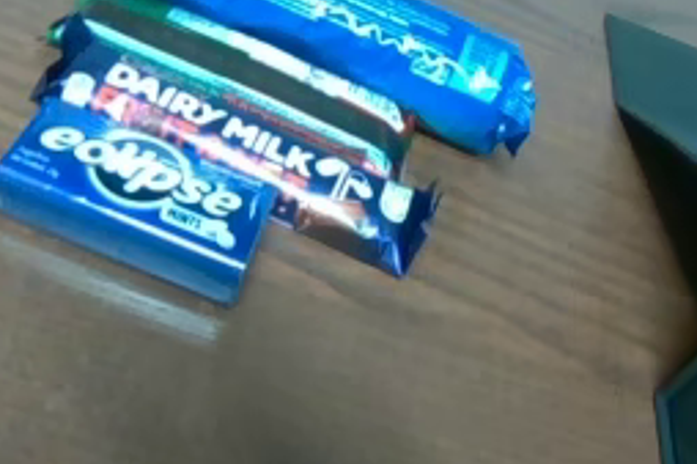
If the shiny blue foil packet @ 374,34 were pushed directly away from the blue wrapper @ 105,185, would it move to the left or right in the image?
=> right
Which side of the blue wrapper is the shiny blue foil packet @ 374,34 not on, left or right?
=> left
